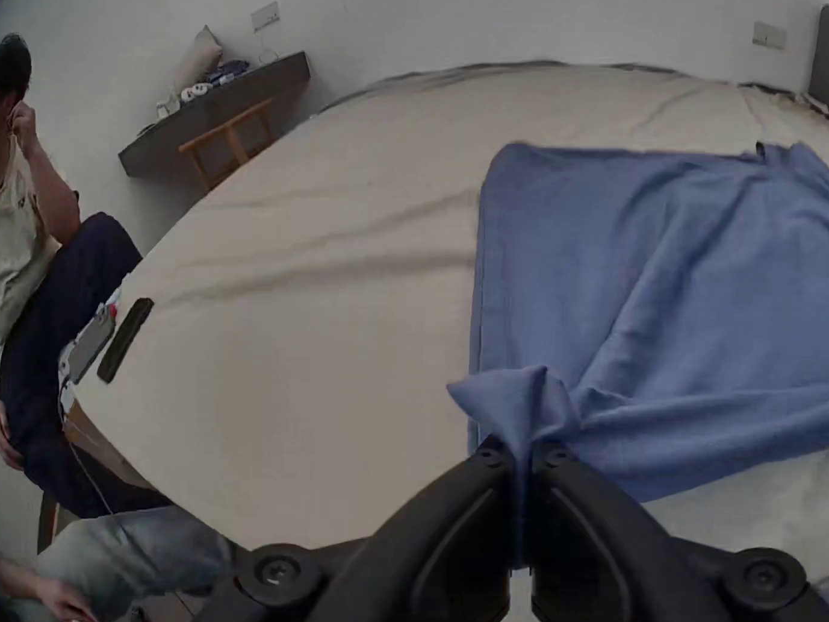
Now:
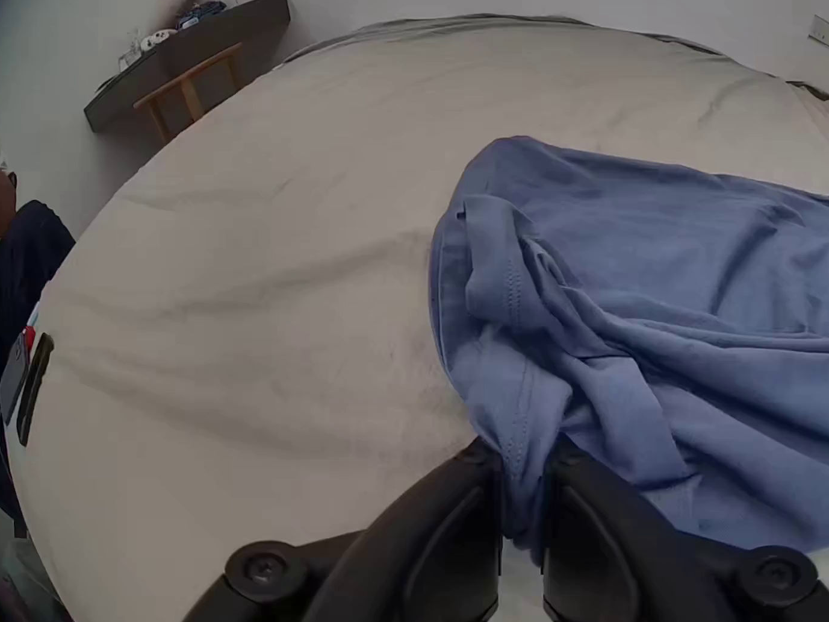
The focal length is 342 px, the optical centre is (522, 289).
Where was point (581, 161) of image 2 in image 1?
[561, 148]
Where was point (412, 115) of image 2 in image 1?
[451, 138]
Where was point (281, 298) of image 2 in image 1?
[401, 221]
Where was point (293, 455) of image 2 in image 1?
[425, 272]
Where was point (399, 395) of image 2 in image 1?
[481, 241]
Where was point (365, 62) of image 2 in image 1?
[397, 108]
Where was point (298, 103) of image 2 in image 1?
[356, 138]
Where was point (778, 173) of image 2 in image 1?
[702, 143]
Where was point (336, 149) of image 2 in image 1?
[406, 159]
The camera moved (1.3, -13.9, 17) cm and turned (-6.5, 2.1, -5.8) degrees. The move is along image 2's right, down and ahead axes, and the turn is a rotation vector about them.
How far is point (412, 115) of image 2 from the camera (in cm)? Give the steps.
In image 1: (451, 138)
Lens distortion: too large to triangulate
Depth by eye ≈ 35.7 cm
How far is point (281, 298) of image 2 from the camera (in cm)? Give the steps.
In image 1: (401, 221)
Lens distortion: too large to triangulate
Depth by eye ≈ 18.6 cm
